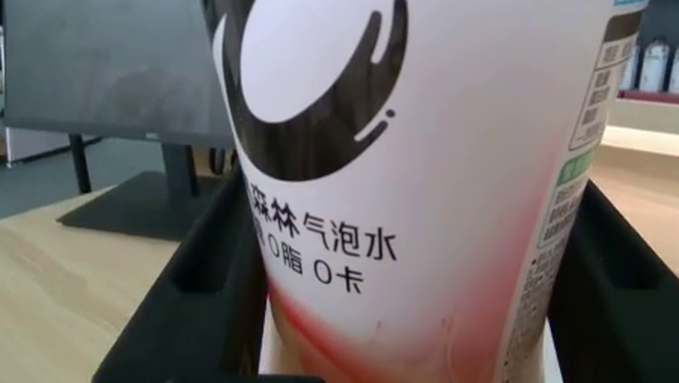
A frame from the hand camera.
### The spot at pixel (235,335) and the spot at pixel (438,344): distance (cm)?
3.1

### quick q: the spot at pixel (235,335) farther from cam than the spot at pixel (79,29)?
no

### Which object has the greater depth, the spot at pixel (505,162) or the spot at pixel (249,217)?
spot at pixel (249,217)

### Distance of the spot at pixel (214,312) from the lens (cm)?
7.7

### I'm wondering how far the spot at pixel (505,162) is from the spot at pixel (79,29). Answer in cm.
73.9

